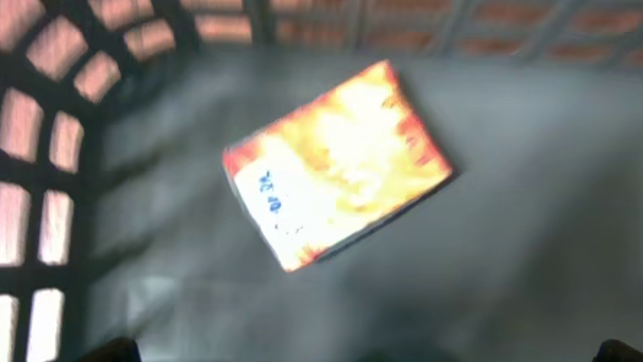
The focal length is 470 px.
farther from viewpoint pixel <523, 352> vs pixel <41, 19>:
Pixel <523, 352>.
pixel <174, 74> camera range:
21cm.
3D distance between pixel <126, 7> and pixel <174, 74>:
4cm.
